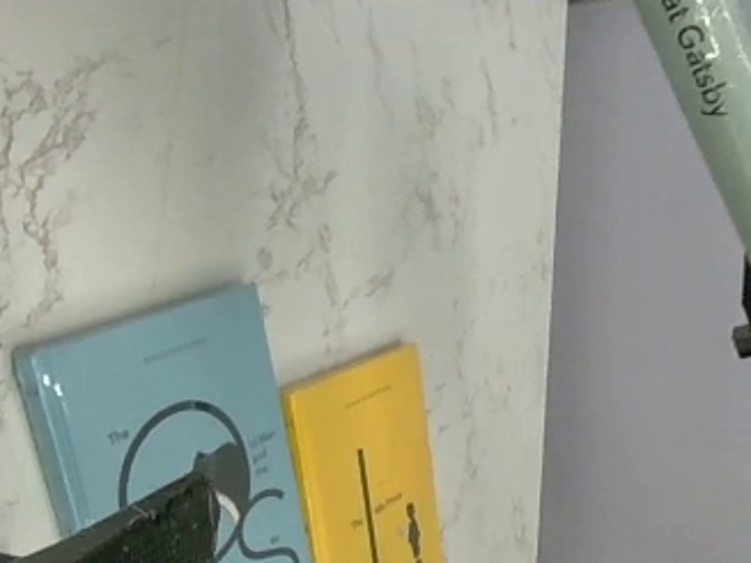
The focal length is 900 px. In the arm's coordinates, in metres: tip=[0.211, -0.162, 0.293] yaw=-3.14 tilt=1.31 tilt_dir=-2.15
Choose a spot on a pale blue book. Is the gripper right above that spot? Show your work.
Pale blue book: at (141, 400)
Spot straight below the gripper: left of the image
Offset right in the image ≈ 0.178 m
Offset up in the image ≈ 0.024 m
Image right, in the arm's axes = (cos(yaw), sin(yaw)) = (cos(-3.14), sin(-3.14)) = (-1.000, -0.002)
Image up, in the arm's axes = (-sin(yaw), cos(yaw)) = (0.002, -1.000)
Move = offset right · image right + offset up · image up = 0.178 · (-1.000, -0.002) + 0.024 · (0.002, -1.000) = (-0.178, -0.024) m
Goal = tip + move = (0.211, -0.162) + (-0.178, -0.024) = (0.033, -0.186) m
Distance to move = √((-0.178)² + (-0.024)²) = 0.180 m
Lined up (within 0.02 m)? 0.180 ≥ 0.02, so no
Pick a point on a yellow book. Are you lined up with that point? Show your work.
Yellow book: at (354, 419)
Spot straight below the gripper: left of the image
Offset right in the image ≈ 0.354 m
Offset up in the image ≈ 0.015 m
Image right, in the arm's axes = (cos(yaw), sin(yaw)) = (cos(-3.14), sin(-3.14)) = (-1.000, -0.002)
Image up, in the arm's axes = (-sin(yaw), cos(yaw)) = (0.002, -1.000)
Move = offset right · image right + offset up · image up = 0.354 · (-1.000, -0.002) + 0.015 · (0.002, -1.000) = (-0.354, -0.016) m
Goal = tip + move = (0.211, -0.162) + (-0.354, -0.016) = (-0.143, -0.178) m
Distance to move = √((-0.354)² + (-0.016)²) = 0.354 m
Lined up (within 0.02 m)? 0.354 ≥ 0.02, so no
